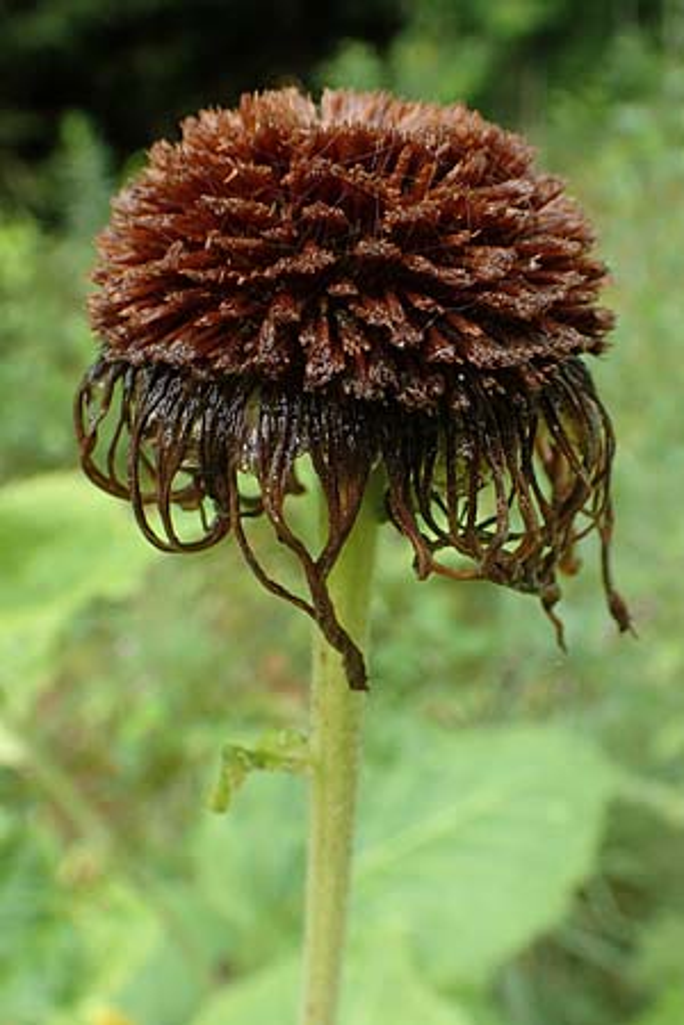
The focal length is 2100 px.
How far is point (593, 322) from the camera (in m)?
0.206
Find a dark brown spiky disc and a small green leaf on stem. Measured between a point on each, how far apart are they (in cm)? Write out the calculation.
Dark brown spiky disc: pixel (352, 340), depth ≈ 19.0 cm
Small green leaf on stem: pixel (258, 759), depth ≈ 22.0 cm
Difference across the image ≈ 4.3 cm
Depth difference = 22.0 - 19.0 = 3.0 cm
Distance = √(difference across the image² + depth difference²) = √(4.3² + 3.0²) = 5.2 cm
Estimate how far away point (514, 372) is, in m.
0.197
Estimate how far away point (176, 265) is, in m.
0.196
